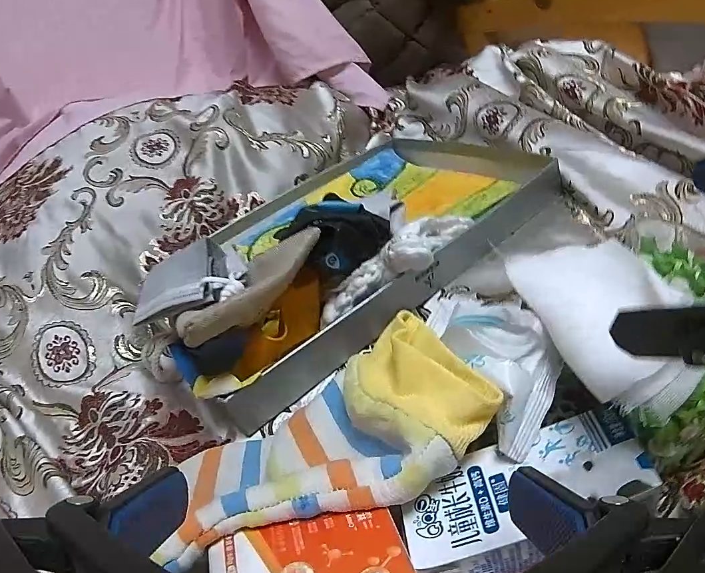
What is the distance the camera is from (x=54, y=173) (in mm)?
561

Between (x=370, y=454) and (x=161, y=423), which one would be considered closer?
(x=370, y=454)

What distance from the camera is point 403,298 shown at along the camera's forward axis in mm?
351

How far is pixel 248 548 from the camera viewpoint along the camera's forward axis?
6.85 inches

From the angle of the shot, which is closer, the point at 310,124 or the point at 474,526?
the point at 474,526

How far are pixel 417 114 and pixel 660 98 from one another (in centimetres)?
37.6

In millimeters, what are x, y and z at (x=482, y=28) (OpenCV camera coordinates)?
(205, -418, 705)

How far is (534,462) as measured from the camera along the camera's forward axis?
0.651 feet

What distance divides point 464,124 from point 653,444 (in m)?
0.50

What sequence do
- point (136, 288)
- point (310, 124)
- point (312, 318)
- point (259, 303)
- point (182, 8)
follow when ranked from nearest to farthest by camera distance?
point (259, 303)
point (312, 318)
point (136, 288)
point (310, 124)
point (182, 8)

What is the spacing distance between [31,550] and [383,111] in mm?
730

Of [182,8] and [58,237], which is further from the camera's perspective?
[182,8]

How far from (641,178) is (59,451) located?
1.687 ft

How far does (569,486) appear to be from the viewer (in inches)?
7.17

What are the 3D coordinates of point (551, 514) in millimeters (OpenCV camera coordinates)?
(47, 52, 101)

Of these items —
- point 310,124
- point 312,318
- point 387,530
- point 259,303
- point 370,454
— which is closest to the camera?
point 387,530

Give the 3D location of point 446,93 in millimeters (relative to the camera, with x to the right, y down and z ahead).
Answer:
(125, -263, 632)

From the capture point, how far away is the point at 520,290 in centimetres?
22.2

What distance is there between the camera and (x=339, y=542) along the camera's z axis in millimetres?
172

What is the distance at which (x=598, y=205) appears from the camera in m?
0.38

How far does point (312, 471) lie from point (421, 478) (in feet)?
0.15

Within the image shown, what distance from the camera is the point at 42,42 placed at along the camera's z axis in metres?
0.74

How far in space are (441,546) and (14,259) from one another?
20.73 inches
